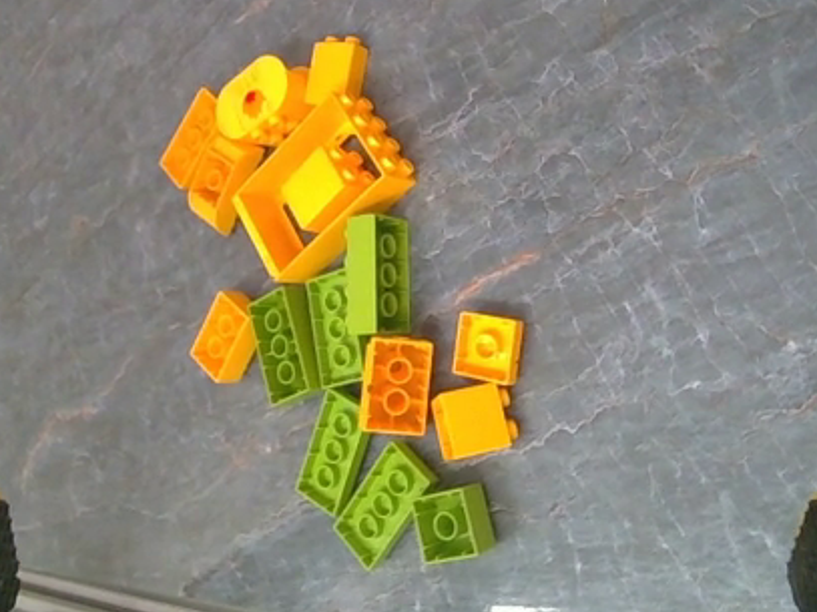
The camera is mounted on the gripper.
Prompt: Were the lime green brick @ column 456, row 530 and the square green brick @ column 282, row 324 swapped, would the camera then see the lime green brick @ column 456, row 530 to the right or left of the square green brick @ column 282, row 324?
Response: left

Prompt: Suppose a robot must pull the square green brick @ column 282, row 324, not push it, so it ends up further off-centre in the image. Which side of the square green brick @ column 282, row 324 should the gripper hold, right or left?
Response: left

